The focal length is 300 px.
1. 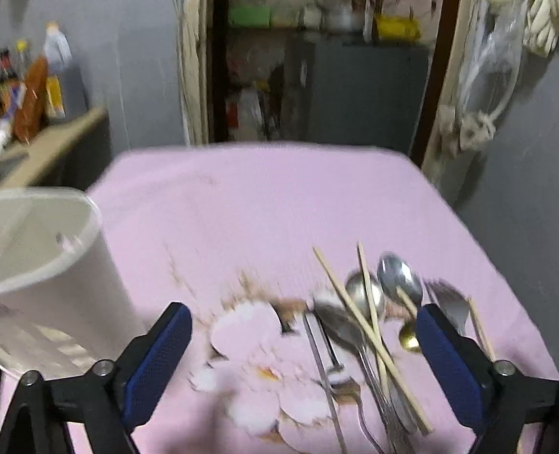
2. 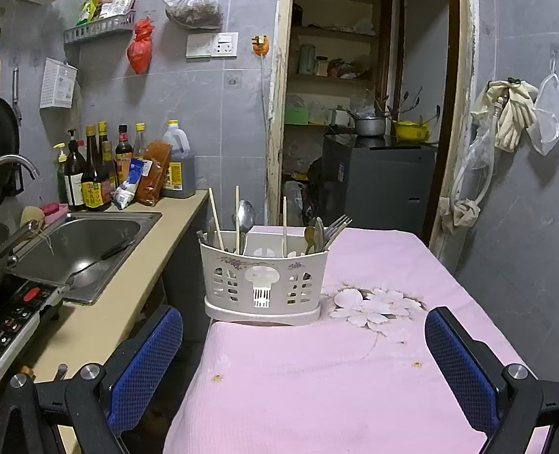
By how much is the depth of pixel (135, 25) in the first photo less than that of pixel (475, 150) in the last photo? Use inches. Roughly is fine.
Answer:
13
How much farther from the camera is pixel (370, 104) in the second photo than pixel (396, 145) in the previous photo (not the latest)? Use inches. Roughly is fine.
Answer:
34
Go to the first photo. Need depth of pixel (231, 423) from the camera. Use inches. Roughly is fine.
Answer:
6
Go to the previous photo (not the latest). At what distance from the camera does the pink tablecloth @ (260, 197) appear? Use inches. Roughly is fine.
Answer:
13
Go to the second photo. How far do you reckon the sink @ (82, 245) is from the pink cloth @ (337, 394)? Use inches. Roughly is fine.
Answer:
33
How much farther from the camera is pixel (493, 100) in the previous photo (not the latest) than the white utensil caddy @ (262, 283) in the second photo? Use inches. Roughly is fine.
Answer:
8
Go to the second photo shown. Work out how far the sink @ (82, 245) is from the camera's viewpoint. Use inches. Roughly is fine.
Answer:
30
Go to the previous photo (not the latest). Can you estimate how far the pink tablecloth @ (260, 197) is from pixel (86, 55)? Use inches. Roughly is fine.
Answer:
24
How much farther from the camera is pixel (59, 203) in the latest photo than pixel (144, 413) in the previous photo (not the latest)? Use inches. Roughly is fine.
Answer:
29
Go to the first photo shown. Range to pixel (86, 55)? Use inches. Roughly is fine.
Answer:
20
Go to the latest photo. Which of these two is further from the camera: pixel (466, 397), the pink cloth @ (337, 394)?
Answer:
pink cloth @ (337, 394)
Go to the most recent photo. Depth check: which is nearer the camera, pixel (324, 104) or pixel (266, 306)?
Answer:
pixel (266, 306)
